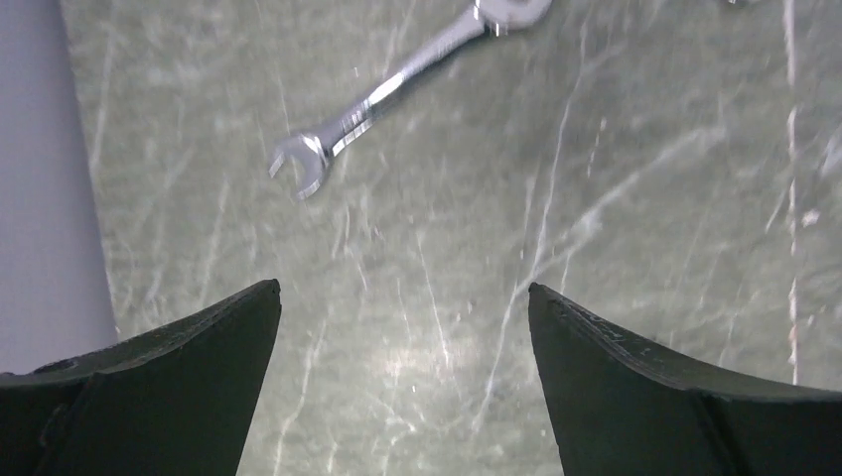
gripper lateral delta to the silver spanner (inches) ... 3 to the left
forward end effector travel left to the silver spanner (inches) ... 6
